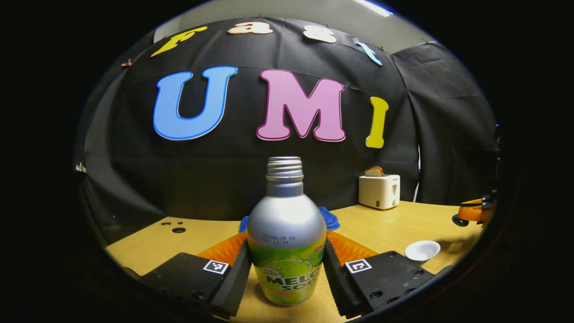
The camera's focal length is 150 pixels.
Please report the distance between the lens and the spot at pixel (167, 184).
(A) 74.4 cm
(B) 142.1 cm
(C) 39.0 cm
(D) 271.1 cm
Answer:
C
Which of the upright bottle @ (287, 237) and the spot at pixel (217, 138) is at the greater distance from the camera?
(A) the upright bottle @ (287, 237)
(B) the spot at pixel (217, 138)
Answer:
B
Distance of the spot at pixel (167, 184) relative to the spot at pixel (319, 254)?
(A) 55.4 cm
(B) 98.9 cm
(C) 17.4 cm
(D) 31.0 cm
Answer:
A
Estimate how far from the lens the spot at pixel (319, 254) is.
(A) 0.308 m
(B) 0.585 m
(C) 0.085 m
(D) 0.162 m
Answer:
C
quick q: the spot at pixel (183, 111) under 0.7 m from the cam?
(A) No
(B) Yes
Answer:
B
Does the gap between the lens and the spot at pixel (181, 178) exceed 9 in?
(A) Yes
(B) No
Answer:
A
